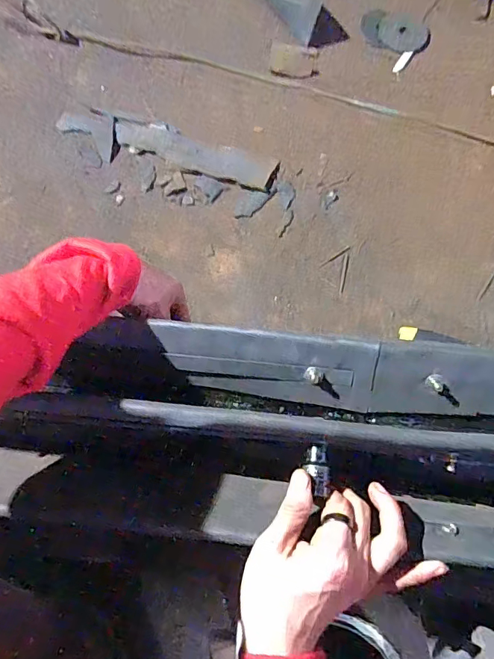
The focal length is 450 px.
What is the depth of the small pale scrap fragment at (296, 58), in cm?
77.9
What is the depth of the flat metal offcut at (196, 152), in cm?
75.0
